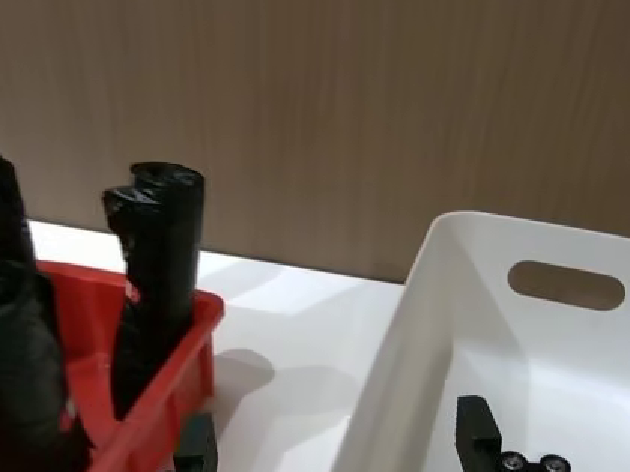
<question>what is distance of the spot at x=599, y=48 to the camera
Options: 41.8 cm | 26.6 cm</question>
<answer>41.8 cm</answer>
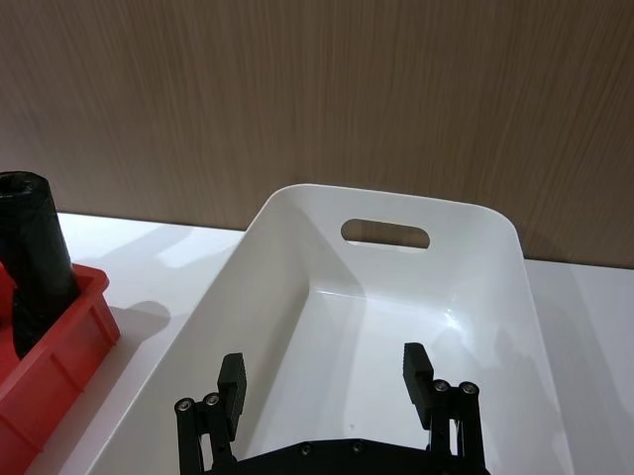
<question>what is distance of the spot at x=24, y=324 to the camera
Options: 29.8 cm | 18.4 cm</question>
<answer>29.8 cm</answer>
